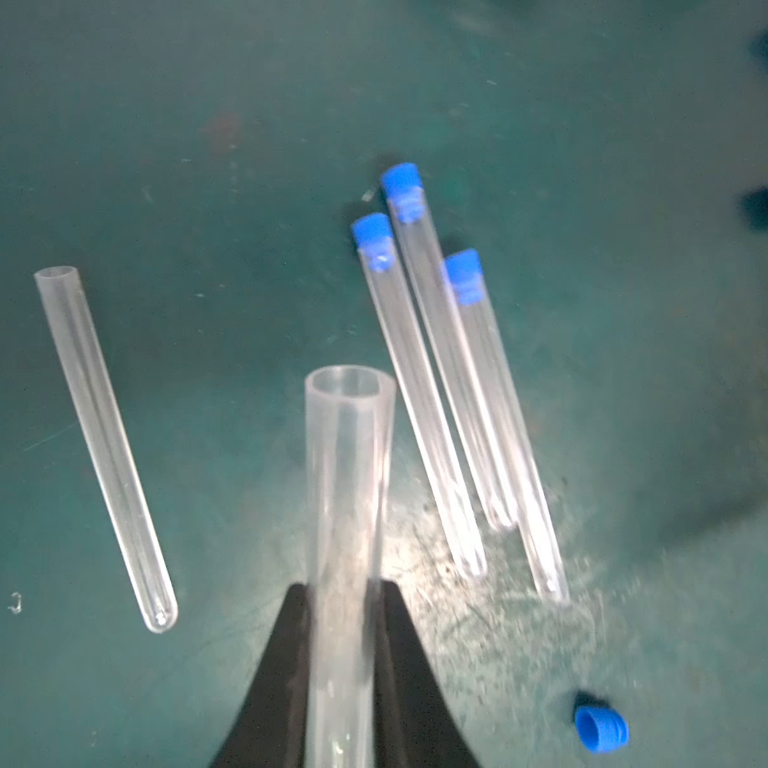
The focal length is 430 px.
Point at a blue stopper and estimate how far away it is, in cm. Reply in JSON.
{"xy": [600, 724], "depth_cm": 19.5}
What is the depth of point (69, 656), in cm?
18.5
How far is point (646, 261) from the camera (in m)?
0.20
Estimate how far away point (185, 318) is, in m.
0.18
